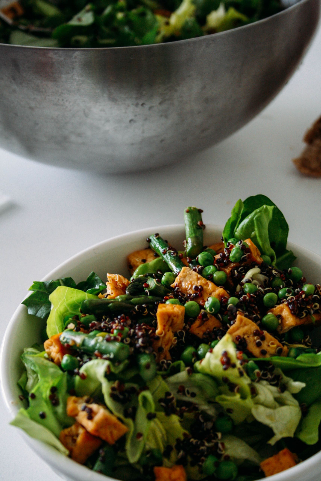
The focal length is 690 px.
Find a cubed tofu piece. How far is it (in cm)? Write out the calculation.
Pixel: (95, 419)
Edge pixels: (67, 399), (121, 436)
Apparent size = √((121 - 67)² + (436 - 399)²) = 65 px
Real size ≈ 3.0 cm
Distance from the camera = focal length × real size / apparent size = 690 × 3.0 / 65 = 31.8 cm
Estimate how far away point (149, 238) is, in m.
0.428
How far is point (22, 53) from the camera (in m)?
0.444
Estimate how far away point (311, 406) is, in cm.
34.1
